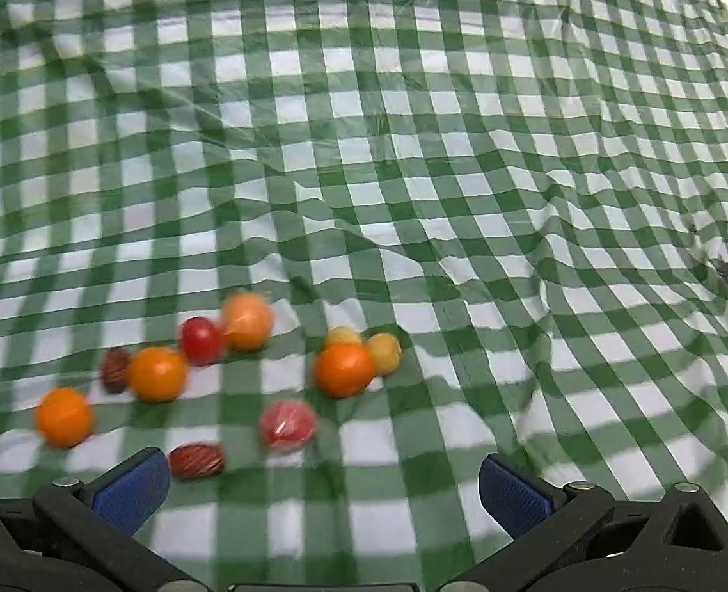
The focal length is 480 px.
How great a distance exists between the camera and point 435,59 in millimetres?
534

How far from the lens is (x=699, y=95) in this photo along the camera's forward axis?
59.2 centimetres

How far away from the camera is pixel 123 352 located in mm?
294

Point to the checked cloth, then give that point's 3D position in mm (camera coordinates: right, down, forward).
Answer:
(393, 170), at (33, -137, 510)

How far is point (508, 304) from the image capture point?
0.389 meters

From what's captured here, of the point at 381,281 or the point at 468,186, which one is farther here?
the point at 468,186

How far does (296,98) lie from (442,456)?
41.3cm

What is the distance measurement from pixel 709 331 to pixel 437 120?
374mm

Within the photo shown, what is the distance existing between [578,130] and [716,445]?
432 mm

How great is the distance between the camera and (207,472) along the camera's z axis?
9.17 inches

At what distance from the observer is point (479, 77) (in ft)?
1.794

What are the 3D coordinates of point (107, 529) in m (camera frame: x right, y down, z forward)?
(-0.042, 0.038, 0.064)

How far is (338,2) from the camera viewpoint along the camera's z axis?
491 millimetres

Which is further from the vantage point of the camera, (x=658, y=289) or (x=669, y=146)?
(x=669, y=146)

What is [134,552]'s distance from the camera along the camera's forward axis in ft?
0.194

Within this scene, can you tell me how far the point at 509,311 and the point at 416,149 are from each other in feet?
0.763

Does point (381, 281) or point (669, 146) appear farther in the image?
point (669, 146)

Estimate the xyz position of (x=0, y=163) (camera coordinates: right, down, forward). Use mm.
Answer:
(-408, -164, 414)

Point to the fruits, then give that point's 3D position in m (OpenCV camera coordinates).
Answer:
[203, 342], at (-0.106, 0.030, 0.304)
